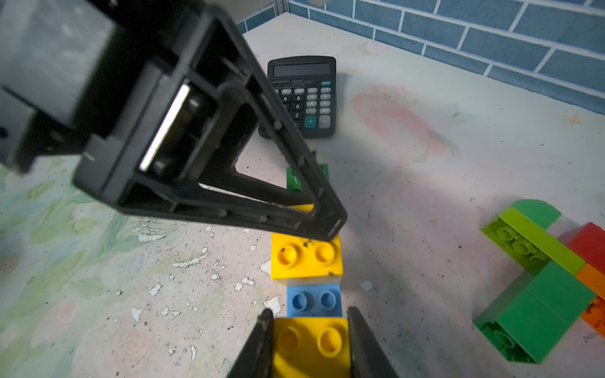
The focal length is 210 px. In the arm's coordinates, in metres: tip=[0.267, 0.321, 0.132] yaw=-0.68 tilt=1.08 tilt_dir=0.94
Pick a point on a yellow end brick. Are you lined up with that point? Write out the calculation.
Yellow end brick: at (312, 349)
Going straight down, the gripper lands at: (307, 317)
Gap right in the image ≈ 0.002 m
Gap up in the image ≈ -0.011 m
Image right, in the arm's axes = (cos(yaw), sin(yaw)) = (cos(-0.68), sin(-0.68)) = (0.778, -0.629)
Image up, in the arm's axes = (-sin(yaw), cos(yaw)) = (0.629, 0.778)
Move = gap right · image right + gap up · image up = 0.002 · (0.778, -0.629) + (-0.011) · (0.629, 0.778) = (-0.005, -0.010) m
Goal = tip + move = (0.267, 0.321) + (-0.005, -0.010) = (0.262, 0.311) m
Length of the move = √((-0.005)² + (-0.010)²) = 0.011 m
Lined up (within 0.02 m)? 0.011 < 0.02, so yes
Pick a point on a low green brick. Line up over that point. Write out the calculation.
Low green brick: at (520, 237)
Going straight down, the gripper lands at: (307, 317)
Gap right in the image ≈ 0.194 m
Gap up in the image ≈ 0.076 m
Image right, in the arm's axes = (cos(yaw), sin(yaw)) = (cos(-0.68), sin(-0.68)) = (0.778, -0.629)
Image up, in the arm's axes = (-sin(yaw), cos(yaw)) = (0.629, 0.778)
Move = gap right · image right + gap up · image up = 0.194 · (0.778, -0.629) + 0.076 · (0.629, 0.778) = (0.199, -0.063) m
Goal = tip + move = (0.267, 0.321) + (0.199, -0.063) = (0.466, 0.258) m
Length of the move = √(0.199² + (-0.063)²) = 0.209 m
Lined up before moving (within 0.02 m)? 0.209 ≥ 0.02, so no
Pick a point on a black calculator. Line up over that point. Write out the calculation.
Black calculator: at (301, 76)
Going straight down, the gripper lands at: (307, 317)
Gap right in the image ≈ -0.019 m
Gap up in the image ≈ 0.358 m
Image right, in the arm's axes = (cos(yaw), sin(yaw)) = (cos(-0.68), sin(-0.68)) = (0.778, -0.629)
Image up, in the arm's axes = (-sin(yaw), cos(yaw)) = (0.629, 0.778)
Move = gap right · image right + gap up · image up = -0.019 · (0.778, -0.629) + 0.358 · (0.629, 0.778) = (0.210, 0.290) m
Goal = tip + move = (0.267, 0.321) + (0.210, 0.290) = (0.477, 0.611) m
Length of the move = √(0.210² + 0.290²) = 0.358 m
Lined up before moving (within 0.02 m)? 0.358 ≥ 0.02, so no
